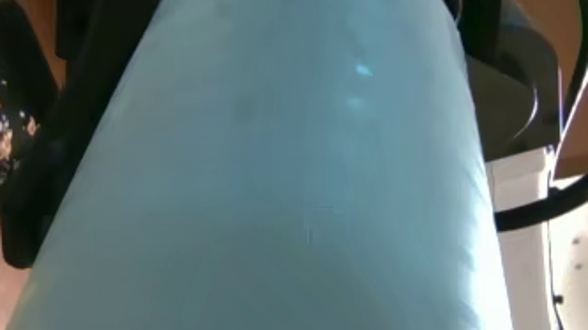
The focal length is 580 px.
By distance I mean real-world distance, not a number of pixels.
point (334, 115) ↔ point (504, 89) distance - 5.8 in
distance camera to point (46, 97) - 27.1 in
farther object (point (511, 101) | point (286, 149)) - point (511, 101)
